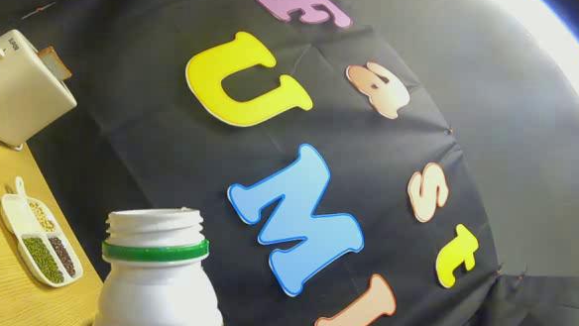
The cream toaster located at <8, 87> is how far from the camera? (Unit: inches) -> Approximately 16.9 inches.
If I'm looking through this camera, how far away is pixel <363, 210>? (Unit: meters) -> Somewhere near 0.933 meters.
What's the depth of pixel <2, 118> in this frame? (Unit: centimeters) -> About 46.3 centimeters from the camera.
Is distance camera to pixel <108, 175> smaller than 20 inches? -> no
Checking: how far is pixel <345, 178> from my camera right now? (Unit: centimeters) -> 94.3 centimeters from the camera.
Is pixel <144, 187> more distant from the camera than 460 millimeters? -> yes
